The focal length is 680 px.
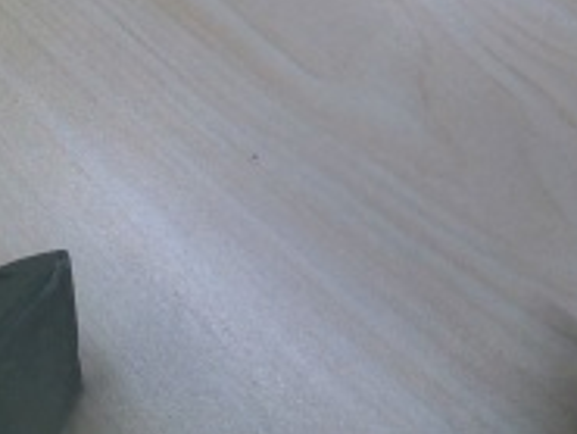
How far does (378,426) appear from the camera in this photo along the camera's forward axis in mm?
98

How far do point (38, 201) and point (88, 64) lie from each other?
0.033 meters

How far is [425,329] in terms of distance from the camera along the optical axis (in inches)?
4.20

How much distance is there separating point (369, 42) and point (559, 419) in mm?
80

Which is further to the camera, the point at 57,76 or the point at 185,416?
the point at 57,76

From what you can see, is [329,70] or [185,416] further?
[329,70]

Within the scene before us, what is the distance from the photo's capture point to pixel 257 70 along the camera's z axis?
0.444 ft

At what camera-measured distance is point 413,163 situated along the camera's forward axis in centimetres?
12.3

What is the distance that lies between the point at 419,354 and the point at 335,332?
0.044 feet

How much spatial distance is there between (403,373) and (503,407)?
1.5cm

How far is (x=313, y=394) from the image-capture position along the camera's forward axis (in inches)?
3.97

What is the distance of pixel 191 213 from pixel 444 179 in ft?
0.148

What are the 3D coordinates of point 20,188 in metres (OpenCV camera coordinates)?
(-0.048, -0.005, 0.120)

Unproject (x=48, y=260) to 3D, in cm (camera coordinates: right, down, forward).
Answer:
(-3.1, 0.6, 8.8)

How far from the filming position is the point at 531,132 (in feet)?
0.419

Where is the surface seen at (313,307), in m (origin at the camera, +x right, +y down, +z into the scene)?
(0.004, 0.015, 0.108)

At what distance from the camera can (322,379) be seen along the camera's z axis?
102 millimetres

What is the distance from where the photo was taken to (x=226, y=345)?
0.344 ft

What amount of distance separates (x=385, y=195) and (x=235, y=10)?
5.4cm

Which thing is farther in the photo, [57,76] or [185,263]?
[57,76]

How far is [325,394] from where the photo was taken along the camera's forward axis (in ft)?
0.331
